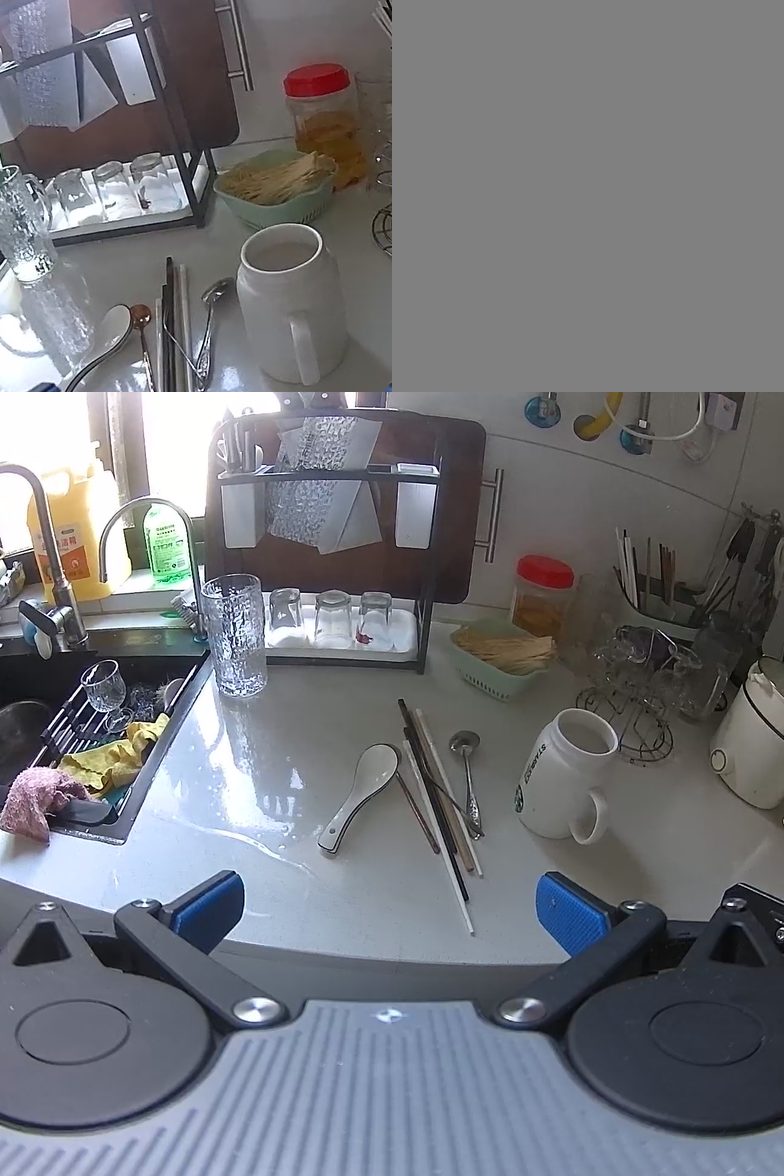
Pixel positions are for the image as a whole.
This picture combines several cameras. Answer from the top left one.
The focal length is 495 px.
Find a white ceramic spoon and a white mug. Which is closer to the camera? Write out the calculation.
White ceramic spoon: at (102, 347), depth ≈ 52.1 cm
White mug: at (293, 300), depth ≈ 37.2 cm
Depths: 37.2 < 52.1
Answer: white mug
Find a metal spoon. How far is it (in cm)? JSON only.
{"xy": [217, 291], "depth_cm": 55.7}
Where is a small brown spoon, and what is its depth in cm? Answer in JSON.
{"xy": [144, 344], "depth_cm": 51.7}
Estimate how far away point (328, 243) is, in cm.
58.7
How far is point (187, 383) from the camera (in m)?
0.460
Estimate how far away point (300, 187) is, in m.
0.574
